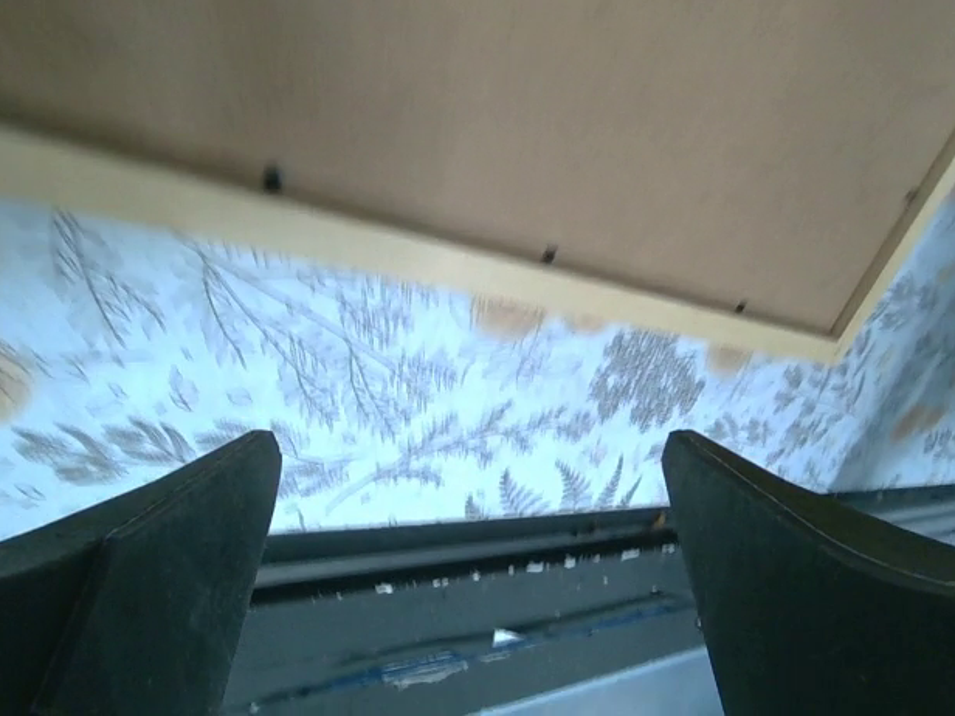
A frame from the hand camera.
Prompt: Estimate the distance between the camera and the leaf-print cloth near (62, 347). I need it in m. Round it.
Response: 0.19 metres, roughly.

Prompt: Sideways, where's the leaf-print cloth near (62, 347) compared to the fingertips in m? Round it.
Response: My estimate is 0.12 metres to the left.

